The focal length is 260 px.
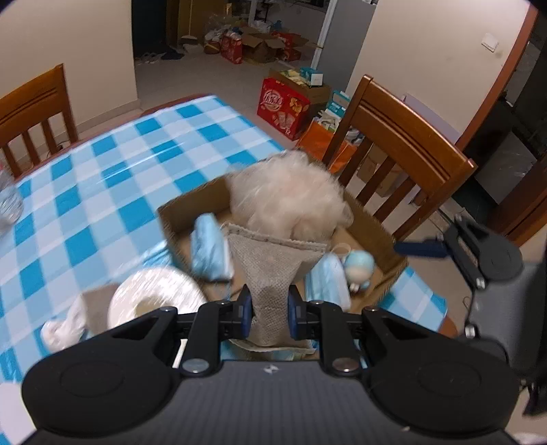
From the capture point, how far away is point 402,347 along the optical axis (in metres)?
0.07

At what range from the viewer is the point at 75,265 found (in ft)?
0.98

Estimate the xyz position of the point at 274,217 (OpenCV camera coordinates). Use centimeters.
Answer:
(0.4, -1.4, 29.3)

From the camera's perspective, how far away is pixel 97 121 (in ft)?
5.14

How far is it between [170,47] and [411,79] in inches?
124.30

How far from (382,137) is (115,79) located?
6.339ft

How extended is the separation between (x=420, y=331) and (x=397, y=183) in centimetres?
172.8

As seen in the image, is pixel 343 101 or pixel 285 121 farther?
pixel 285 121

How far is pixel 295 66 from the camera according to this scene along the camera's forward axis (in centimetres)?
276.9

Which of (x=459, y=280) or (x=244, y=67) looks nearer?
(x=459, y=280)

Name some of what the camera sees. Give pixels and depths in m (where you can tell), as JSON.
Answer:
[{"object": "grey-beige mesh cloth", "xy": [269, 270]}, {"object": "small blue doll", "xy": [357, 269], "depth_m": 0.324}, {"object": "open cardboard box", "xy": [191, 208], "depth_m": 0.329}]

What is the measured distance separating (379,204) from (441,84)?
912 millimetres

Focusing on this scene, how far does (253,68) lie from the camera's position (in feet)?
8.26

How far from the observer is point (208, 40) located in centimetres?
270.9

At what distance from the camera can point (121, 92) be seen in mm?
1564

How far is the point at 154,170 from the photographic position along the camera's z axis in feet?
1.40

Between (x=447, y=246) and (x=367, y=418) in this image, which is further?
(x=447, y=246)

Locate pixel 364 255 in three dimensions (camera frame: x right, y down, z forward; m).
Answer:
(0.129, 0.034, 0.332)
